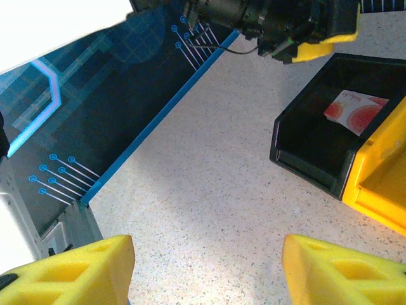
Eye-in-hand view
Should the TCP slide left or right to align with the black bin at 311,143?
For the black bin at 311,143, it's right.
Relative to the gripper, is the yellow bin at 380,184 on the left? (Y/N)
N
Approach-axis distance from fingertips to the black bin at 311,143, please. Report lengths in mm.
291 millimetres or so.
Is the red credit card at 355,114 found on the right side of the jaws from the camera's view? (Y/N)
Y
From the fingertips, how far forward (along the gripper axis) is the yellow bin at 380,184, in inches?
That'd be 7.4 inches.
